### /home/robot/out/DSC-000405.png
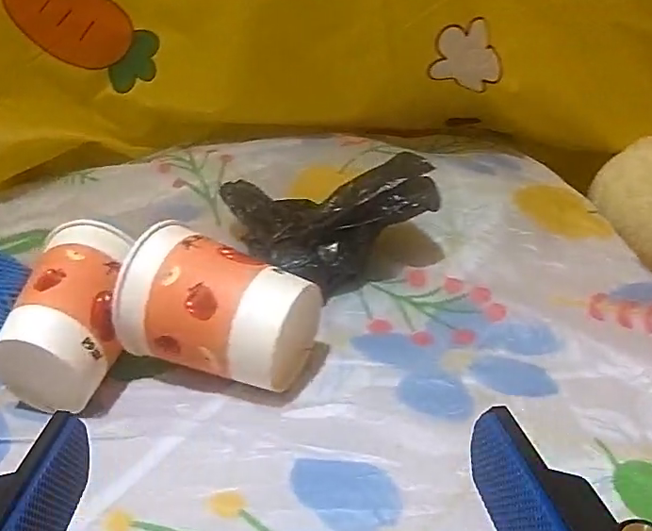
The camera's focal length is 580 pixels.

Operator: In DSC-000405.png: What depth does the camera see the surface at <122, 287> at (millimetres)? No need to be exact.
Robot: Roughly 259 mm.
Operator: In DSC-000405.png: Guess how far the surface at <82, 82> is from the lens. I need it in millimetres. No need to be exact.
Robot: Roughly 512 mm.
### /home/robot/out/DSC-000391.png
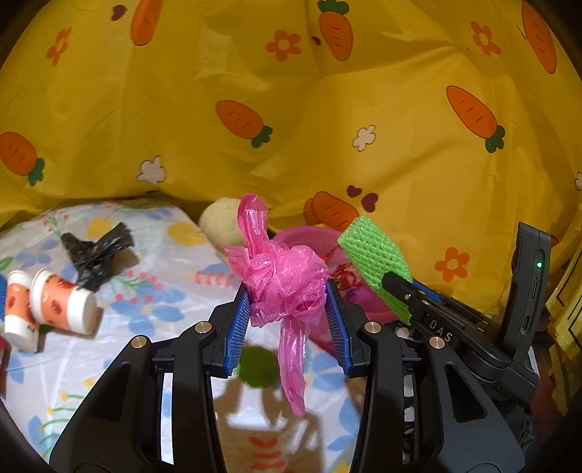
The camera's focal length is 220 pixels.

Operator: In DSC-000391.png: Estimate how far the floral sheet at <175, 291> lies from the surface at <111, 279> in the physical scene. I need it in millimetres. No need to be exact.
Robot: Roughly 106 mm.
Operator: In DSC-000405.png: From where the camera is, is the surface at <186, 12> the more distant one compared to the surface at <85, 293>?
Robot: Yes.
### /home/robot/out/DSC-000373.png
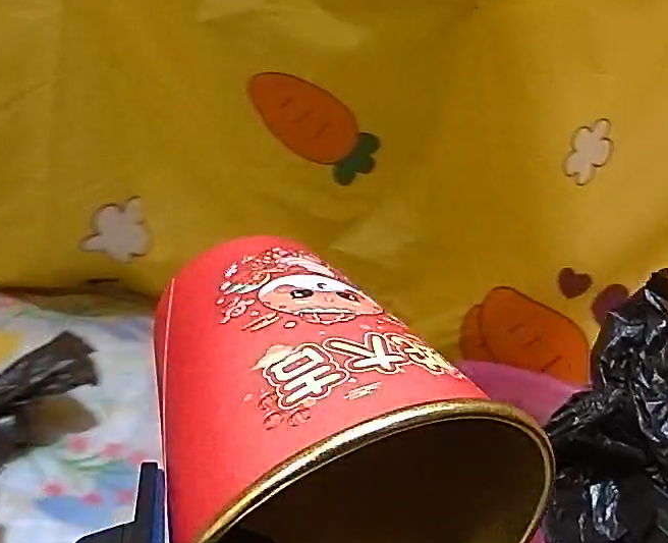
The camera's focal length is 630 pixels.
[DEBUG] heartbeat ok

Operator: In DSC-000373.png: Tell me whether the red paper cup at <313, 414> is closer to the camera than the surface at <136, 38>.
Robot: Yes.
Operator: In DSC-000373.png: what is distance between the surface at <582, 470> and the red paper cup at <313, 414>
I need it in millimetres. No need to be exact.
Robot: Roughly 117 mm.
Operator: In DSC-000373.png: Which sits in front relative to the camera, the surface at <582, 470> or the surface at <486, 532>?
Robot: The surface at <486, 532>.
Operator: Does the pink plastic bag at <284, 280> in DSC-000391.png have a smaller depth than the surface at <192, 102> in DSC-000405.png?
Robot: Yes.
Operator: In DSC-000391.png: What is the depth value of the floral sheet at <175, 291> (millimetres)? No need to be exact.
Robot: Roughly 279 mm.
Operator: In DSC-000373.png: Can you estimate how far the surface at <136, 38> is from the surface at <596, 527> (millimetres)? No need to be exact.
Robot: Roughly 494 mm.
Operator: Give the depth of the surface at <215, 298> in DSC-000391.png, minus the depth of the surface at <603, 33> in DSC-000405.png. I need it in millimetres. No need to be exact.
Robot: -185 mm.
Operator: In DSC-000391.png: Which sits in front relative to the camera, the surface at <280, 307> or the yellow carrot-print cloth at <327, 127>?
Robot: The surface at <280, 307>.
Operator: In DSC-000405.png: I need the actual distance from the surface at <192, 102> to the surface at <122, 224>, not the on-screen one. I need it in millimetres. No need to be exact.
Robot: Roughly 139 mm.
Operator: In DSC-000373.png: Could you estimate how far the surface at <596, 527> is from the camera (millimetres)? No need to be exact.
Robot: Roughly 160 mm.
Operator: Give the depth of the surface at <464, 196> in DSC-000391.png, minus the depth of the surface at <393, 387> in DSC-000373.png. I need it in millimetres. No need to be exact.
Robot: 255 mm.
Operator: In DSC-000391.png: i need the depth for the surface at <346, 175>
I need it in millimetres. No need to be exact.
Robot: Roughly 497 mm.
